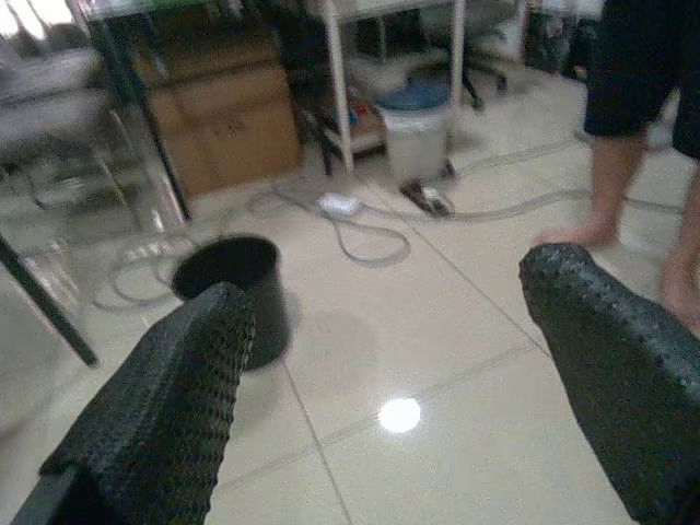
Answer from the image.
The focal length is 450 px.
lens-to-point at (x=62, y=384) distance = 103.2 cm
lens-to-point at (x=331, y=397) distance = 92.3 cm
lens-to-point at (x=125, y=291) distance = 126.7 cm
